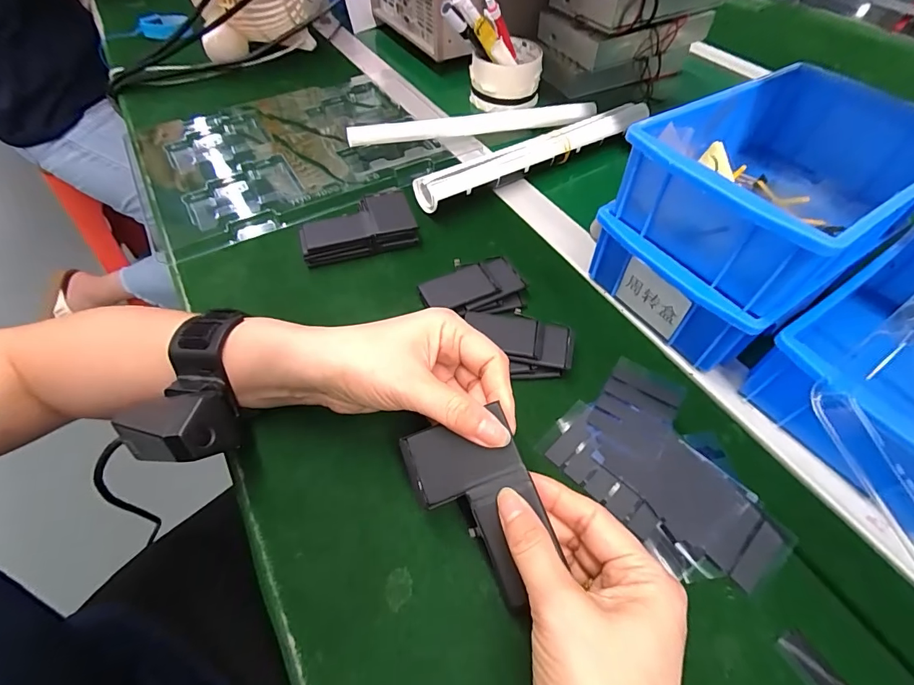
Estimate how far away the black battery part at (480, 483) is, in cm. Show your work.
Endpoints: (433, 426), (525, 609)
Real span ≈ 10.4 cm
Span in pixels = √((525 - 433)² + (609 - 426)²) = 205 px
Focal length ≈ 430 px
Distance = focal length · real span / span in pixels = 430 · 10.4 / 205 = 21.8 cm
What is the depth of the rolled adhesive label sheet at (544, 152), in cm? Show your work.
Endpoints: (415, 199), (644, 103)
Real span ≈ 25.6 cm
Span in pixels = √((644 - 415)² + (199 - 103)²) = 248 px
Distance = focal length · real span / span in pixels = 430 · 25.6 / 248 = 44.4 cm
